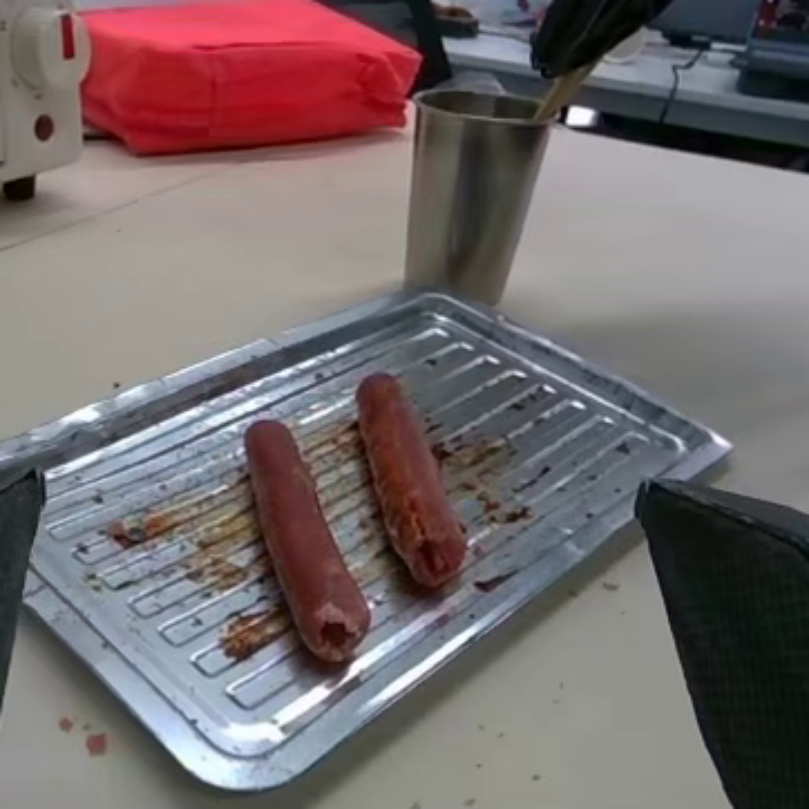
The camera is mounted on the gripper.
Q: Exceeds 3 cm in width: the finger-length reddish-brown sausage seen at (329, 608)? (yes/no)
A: no
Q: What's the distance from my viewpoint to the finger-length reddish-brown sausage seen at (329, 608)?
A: 21.4 cm
